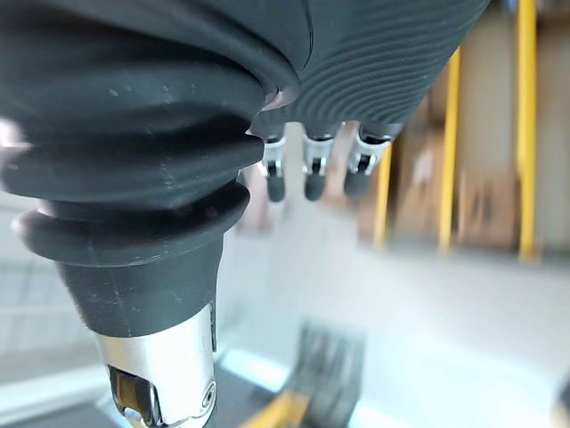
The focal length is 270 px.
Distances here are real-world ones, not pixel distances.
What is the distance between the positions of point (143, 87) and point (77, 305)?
0.052 metres

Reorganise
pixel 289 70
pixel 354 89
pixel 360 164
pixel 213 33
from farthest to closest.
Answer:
pixel 360 164 → pixel 354 89 → pixel 289 70 → pixel 213 33

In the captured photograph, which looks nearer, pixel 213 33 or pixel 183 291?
pixel 213 33

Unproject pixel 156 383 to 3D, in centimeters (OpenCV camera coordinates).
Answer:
(-3.6, 4.6, 7.8)

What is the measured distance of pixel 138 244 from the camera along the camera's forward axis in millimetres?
54

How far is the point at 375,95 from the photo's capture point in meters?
0.091

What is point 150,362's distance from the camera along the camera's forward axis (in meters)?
0.071

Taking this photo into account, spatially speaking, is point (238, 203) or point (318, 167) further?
point (318, 167)

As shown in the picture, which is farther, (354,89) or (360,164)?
(360,164)

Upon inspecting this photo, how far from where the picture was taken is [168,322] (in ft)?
0.225

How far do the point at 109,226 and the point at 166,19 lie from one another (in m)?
0.042

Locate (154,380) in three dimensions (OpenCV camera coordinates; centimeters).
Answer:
(-3.5, 4.3, 7.5)

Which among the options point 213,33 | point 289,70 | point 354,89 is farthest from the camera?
point 354,89

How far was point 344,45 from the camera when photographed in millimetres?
61

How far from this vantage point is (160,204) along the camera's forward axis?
6.2 cm

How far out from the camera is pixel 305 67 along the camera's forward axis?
7.0 centimetres

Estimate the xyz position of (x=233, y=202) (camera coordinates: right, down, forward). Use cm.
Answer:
(-1.2, -0.6, 7.1)

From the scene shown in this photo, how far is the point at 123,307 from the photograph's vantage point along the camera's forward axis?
6.2 centimetres

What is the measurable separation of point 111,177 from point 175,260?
24mm

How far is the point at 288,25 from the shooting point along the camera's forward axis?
0.049m

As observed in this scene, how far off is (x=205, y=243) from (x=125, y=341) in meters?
0.032

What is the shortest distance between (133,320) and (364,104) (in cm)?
10.0

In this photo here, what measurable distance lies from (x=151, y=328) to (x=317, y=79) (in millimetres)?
85
